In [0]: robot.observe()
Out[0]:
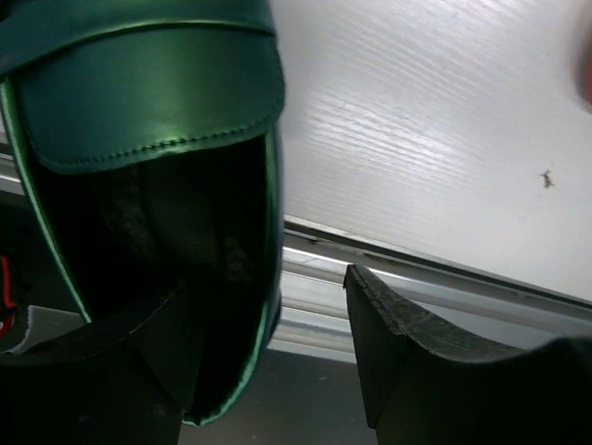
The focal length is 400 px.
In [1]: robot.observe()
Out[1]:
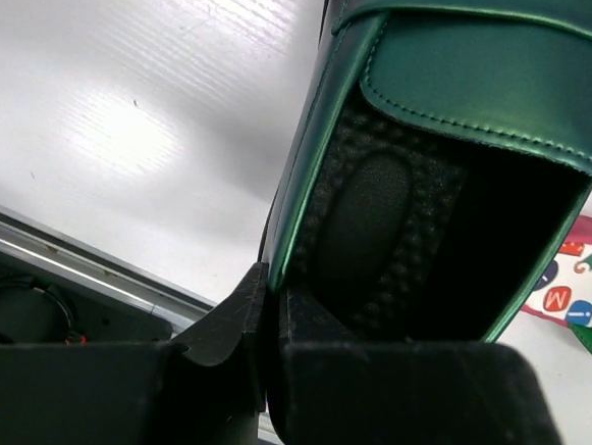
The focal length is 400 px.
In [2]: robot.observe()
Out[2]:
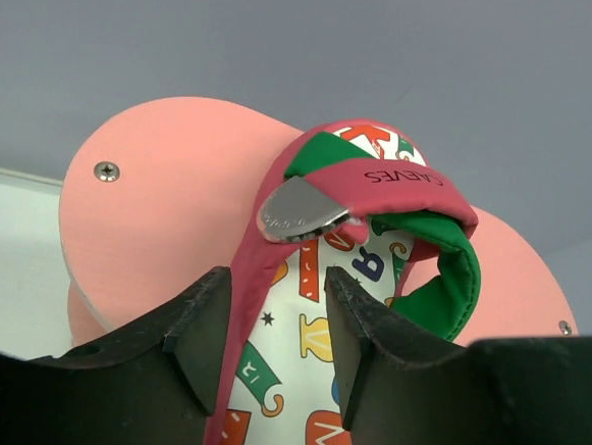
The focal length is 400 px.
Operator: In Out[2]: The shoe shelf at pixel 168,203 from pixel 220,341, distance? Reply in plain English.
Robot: From the shoe shelf at pixel 168,203 to pixel 220,341 it is 11.2 centimeters.
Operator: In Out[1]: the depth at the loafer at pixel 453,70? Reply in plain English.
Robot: The range from the camera to the loafer at pixel 453,70 is 9.8 centimeters.
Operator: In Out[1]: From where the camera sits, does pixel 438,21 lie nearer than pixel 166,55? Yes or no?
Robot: Yes.
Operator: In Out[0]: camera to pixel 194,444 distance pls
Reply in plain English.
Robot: The distance between the lens and pixel 194,444 is 35.0 centimeters.
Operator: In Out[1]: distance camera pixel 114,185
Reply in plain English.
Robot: Along the camera's viewing axis, pixel 114,185 is 26.8 centimeters out.
